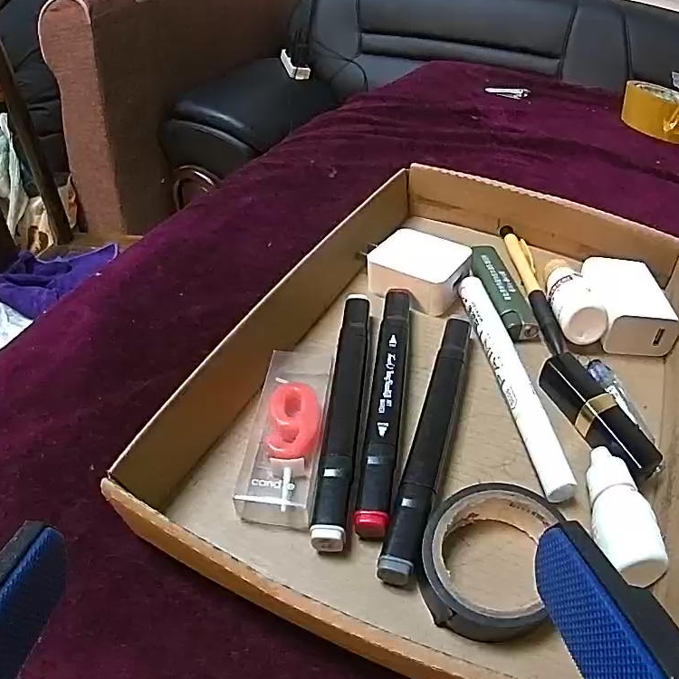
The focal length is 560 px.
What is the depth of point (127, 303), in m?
0.319
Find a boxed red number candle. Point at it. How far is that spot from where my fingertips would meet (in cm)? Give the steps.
Where the fingertips would meet: pixel (295, 515), depth: about 13.1 cm
Boxed red number candle: pixel (290, 432), depth: about 23.8 cm
Forward = object depth - fingertip depth = 23.8 - 13.1 = 10.7 cm
Right of the fingertips: about -0.3 cm
Down from the fingertips: about -0.8 cm
Distance = sqrt(forward^2 + right^2 + down^2) = sqrt(10.7^2 + (-0.3)^2 + (-0.8)^2) = 10.7 cm
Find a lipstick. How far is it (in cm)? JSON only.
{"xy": [602, 414], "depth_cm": 22.1}
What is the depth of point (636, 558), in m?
0.163
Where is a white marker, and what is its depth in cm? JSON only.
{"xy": [516, 382], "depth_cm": 24.4}
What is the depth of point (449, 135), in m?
0.496
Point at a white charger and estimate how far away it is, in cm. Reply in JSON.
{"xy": [634, 305], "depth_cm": 26.0}
